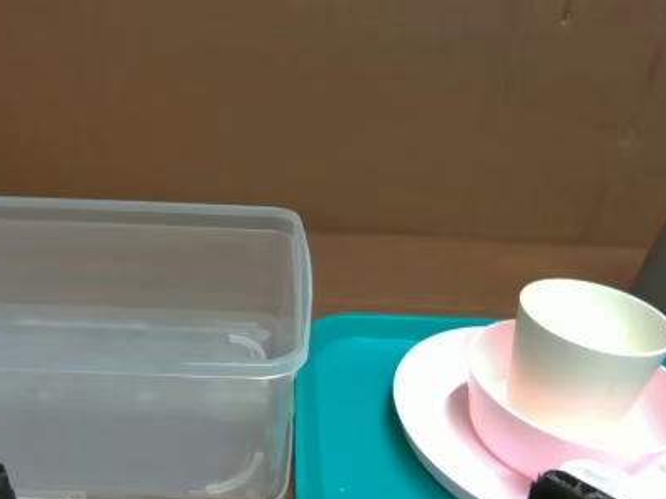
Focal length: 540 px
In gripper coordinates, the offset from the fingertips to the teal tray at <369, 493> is 5.2 cm right, 15.1 cm down and 14.7 cm forward.
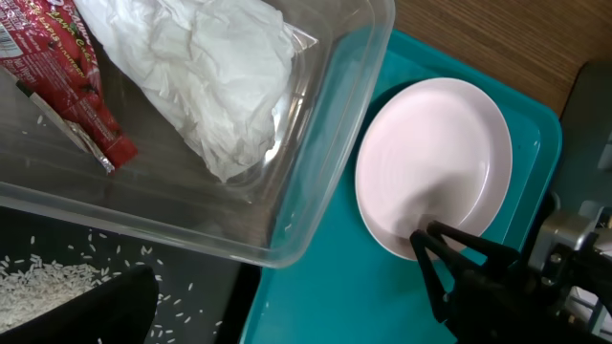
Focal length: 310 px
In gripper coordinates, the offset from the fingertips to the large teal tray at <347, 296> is 4.3 cm right, 19.2 cm down and 16.8 cm forward.
